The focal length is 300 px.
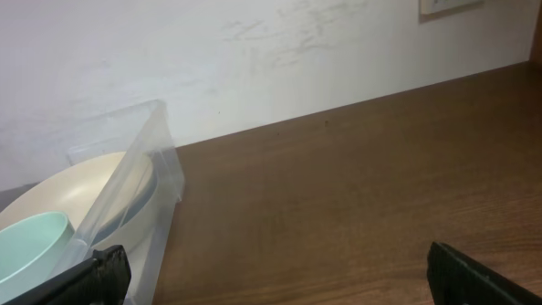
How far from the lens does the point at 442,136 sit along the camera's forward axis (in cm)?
44.2

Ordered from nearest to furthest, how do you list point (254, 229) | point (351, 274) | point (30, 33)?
point (351, 274) → point (254, 229) → point (30, 33)

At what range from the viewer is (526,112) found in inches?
17.55

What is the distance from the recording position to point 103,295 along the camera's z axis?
0.270 ft

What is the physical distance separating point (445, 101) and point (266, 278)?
0.457m

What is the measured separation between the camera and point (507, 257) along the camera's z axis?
258mm

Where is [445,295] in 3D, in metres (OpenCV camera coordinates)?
(0.050, 0.041, 0.084)

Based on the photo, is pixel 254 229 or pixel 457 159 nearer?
pixel 254 229

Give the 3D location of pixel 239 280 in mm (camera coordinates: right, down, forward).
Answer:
(-32, 132, 303)

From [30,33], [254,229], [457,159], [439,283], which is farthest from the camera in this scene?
[30,33]

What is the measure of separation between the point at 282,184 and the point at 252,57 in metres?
0.271

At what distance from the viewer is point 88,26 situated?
0.522m

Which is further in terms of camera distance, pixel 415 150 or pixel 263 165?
pixel 263 165

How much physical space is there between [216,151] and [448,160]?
0.394m

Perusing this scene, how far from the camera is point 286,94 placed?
1.999 ft

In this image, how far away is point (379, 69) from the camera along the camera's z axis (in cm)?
59.8

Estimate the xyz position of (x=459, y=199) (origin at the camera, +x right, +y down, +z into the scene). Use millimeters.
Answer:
(211, 52, 328)

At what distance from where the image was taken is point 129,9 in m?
0.515

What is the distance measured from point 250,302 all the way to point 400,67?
20.91 inches

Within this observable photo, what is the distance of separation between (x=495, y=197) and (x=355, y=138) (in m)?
0.222

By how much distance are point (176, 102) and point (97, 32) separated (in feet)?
0.597

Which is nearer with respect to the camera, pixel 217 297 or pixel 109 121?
pixel 217 297

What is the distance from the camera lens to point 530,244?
26.3cm
